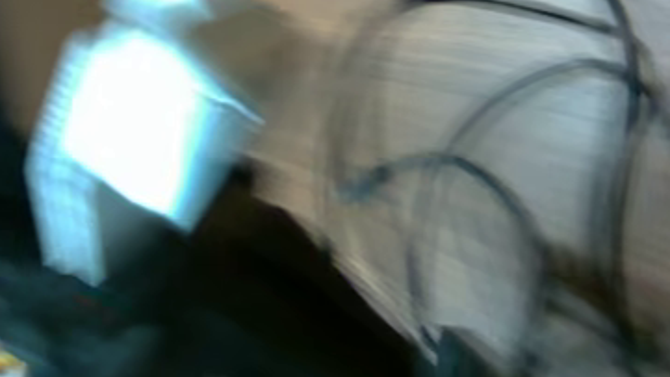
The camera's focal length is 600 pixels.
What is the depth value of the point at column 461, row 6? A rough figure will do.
about 29cm

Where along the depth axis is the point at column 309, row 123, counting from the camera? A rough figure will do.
about 40cm

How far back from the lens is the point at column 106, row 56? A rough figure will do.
about 13cm

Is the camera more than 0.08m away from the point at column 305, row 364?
yes

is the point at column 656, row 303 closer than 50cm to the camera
yes

